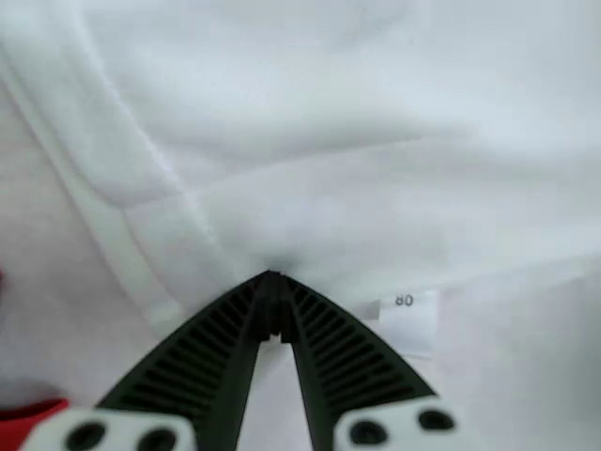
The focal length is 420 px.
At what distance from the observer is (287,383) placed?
0.434 ft

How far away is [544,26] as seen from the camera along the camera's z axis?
0.098 metres

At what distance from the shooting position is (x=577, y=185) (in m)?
0.109

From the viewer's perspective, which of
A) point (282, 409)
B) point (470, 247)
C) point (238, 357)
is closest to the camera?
point (238, 357)

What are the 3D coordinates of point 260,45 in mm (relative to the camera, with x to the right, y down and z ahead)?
(-9, -42, 99)

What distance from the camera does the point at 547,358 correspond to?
127 millimetres

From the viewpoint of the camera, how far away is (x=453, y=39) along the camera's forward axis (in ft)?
0.322

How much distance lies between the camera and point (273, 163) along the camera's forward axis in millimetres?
109

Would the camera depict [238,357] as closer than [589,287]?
Yes

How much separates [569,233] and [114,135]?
12.1 centimetres

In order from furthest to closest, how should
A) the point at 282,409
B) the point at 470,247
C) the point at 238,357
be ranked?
1. the point at 282,409
2. the point at 470,247
3. the point at 238,357

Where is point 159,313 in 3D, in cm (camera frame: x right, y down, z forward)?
(-4.1, 2.6, 12.4)

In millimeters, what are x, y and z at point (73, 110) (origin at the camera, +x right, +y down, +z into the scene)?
(-56, -28, 105)

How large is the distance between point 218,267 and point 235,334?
24 mm

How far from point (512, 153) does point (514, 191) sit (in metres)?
0.010

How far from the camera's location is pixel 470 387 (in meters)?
0.131

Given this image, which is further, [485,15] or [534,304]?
[534,304]

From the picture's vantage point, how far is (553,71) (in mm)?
101

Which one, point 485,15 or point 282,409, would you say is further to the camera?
point 282,409

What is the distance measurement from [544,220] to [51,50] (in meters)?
0.130

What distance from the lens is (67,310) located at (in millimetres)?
124

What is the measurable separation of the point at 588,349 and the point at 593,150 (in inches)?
2.35

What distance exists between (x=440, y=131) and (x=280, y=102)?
0.131 feet
